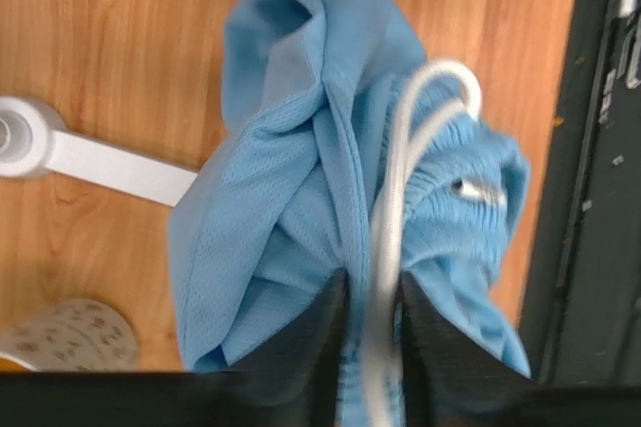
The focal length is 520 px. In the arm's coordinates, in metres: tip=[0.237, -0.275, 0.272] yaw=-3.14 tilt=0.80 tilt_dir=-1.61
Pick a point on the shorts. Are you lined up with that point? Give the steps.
Shorts: pixel (302, 205)
Going straight down, the gripper lands at: (373, 286)
Offset right in the image ≈ -0.020 m
Offset up in the image ≈ 0.023 m
Image right, in the arm's axes = (cos(yaw), sin(yaw)) = (cos(-3.14), sin(-3.14)) = (-1.000, -0.002)
Image up, in the arm's axes = (-sin(yaw), cos(yaw)) = (0.002, -1.000)
Move = offset right × image right + offset up × image up = -0.020 × (-1.000, -0.002) + 0.023 × (0.002, -1.000) = (0.020, -0.023) m
Goal = tip + move = (0.237, -0.275) + (0.020, -0.023) = (0.257, -0.298) m
Distance to move = √(0.020² + (-0.023)²) = 0.030 m
Lined up (within 0.02 m)? 0.030 ≥ 0.02, so no
